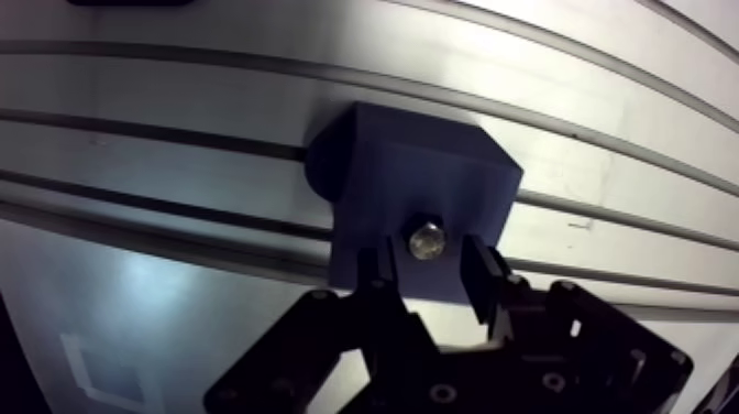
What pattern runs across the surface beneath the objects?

Long, roughly parallel grooves

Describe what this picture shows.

A black gripper is positioned over a dark blue block with a shiny metal bolt in it, resting on a grooved metal surface.

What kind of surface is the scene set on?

A silvery metal tabletop

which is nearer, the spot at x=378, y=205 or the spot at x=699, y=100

The spot at x=378, y=205

